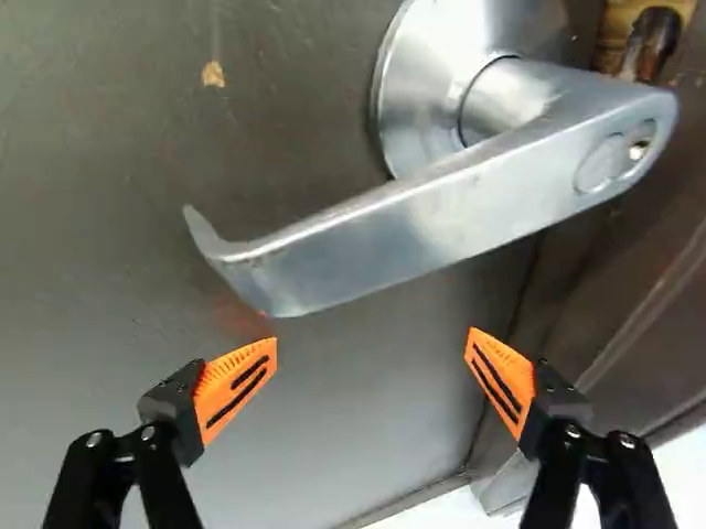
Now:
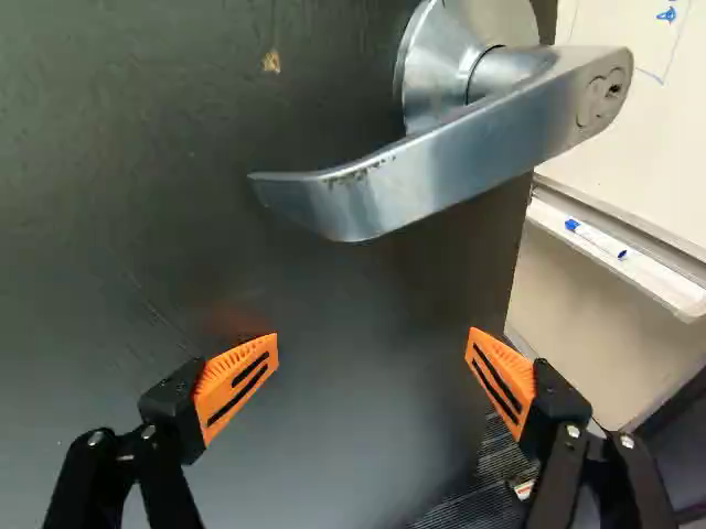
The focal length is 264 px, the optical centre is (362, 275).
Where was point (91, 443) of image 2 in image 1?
on the gripper
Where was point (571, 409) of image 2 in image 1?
on the gripper
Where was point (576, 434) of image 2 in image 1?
on the gripper
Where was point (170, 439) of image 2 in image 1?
on the gripper
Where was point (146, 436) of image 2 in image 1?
on the gripper
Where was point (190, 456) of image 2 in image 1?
on the gripper
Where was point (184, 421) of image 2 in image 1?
on the gripper
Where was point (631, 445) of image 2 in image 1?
on the gripper
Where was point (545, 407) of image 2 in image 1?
on the gripper
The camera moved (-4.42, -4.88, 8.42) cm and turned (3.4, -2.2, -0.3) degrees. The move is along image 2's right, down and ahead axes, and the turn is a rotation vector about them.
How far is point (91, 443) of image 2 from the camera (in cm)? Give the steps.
In image 1: it moves with the camera, so can't triangulate
Estimated depth ~ 9.5 cm
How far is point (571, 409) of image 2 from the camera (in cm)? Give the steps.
In image 1: it moves with the camera, so can't triangulate
Estimated depth ~ 10.9 cm
